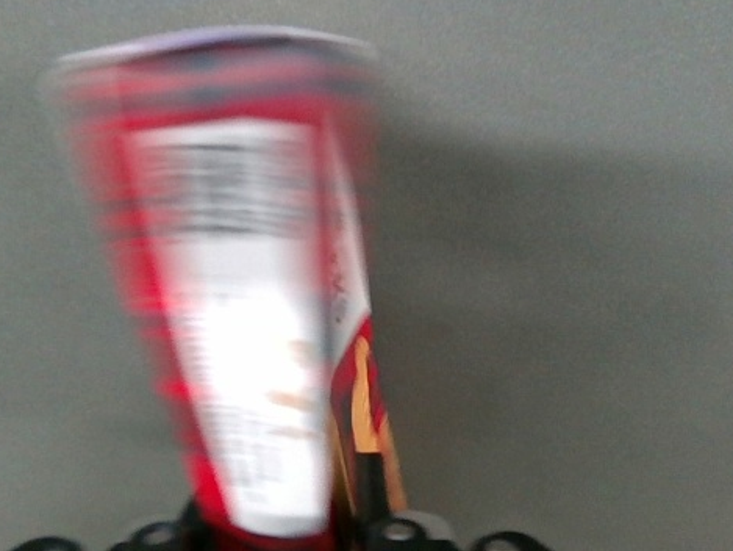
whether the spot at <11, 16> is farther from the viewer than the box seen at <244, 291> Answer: yes
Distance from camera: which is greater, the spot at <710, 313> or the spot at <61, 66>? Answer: the spot at <710, 313>
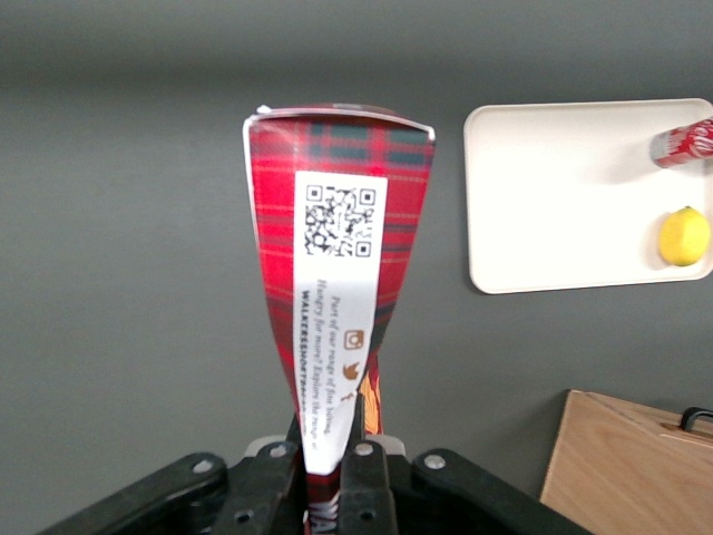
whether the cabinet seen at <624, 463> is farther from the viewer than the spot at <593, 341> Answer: no
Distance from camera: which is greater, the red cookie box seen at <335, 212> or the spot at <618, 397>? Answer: the spot at <618, 397>
